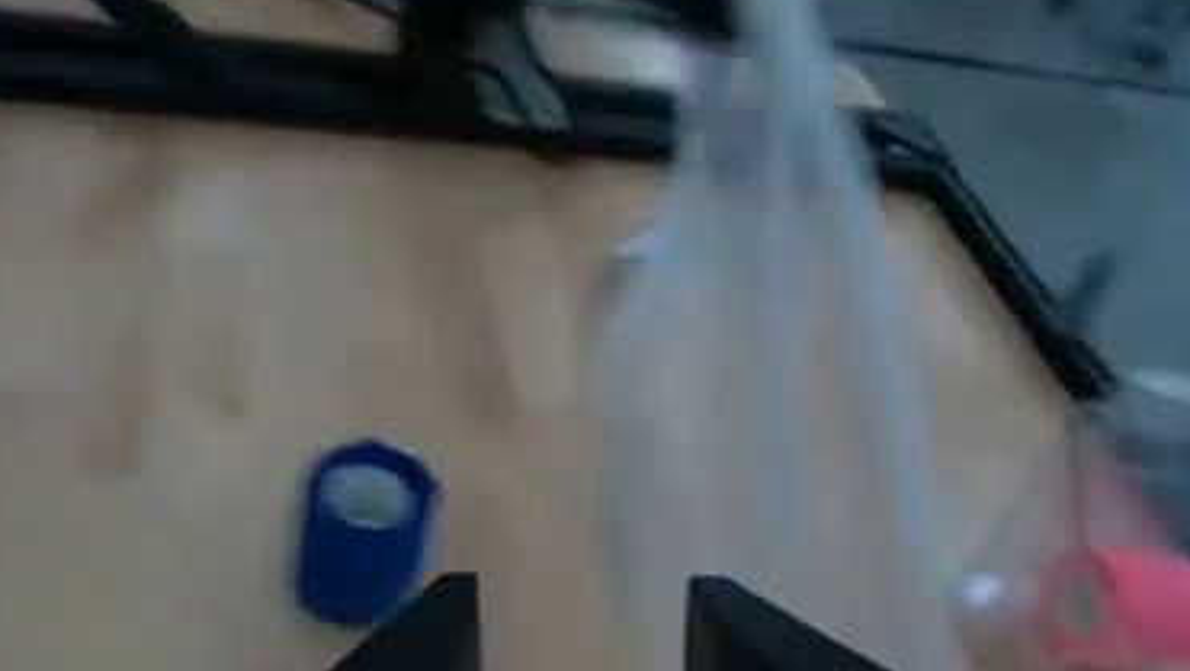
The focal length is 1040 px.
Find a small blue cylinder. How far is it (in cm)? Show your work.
Pixel: (370, 489)
Endpoints: (344, 624), (380, 444)
Span in pixels = sqrt((380 - 344)^2 + (624 - 444)^2) = 184 px
True span: about 7.0 cm
Distance = focal length * true span / span in pixels = 1040 * 7.0 / 184 = 39.6 cm
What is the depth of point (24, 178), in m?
0.548
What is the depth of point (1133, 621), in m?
0.437
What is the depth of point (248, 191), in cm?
58.1
